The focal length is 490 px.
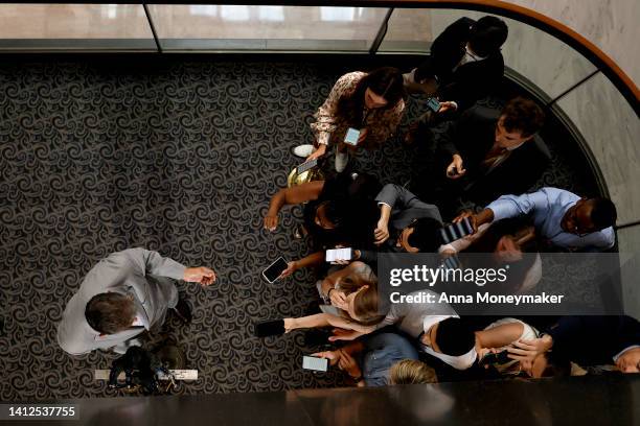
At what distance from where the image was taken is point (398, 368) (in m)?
2.75

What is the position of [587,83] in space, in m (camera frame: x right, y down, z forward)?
(1.94, -0.95, 3.60)

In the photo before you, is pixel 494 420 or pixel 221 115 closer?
pixel 494 420

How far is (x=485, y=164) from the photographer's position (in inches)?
126

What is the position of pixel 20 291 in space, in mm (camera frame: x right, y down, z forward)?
(-2204, 581, 3639)

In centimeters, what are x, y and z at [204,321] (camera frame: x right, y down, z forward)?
(-87, 81, 371)

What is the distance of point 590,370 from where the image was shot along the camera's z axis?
3039mm

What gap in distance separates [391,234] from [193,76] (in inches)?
80.4

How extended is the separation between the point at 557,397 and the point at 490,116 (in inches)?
75.4

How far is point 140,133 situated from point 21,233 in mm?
1151

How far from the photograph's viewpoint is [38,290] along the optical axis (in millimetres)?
3641

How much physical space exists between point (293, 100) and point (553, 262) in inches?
94.7

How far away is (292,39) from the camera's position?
384 cm

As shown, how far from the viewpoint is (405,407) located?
1.58 meters

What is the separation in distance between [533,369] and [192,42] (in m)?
3.26

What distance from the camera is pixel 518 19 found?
331 cm

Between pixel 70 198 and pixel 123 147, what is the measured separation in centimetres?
55

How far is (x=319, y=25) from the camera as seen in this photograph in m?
3.77

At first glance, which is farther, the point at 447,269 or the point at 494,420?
the point at 447,269

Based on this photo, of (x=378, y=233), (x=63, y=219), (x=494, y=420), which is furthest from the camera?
(x=63, y=219)

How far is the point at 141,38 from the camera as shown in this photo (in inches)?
147

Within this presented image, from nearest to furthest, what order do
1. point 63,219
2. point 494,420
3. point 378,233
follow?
1. point 494,420
2. point 378,233
3. point 63,219
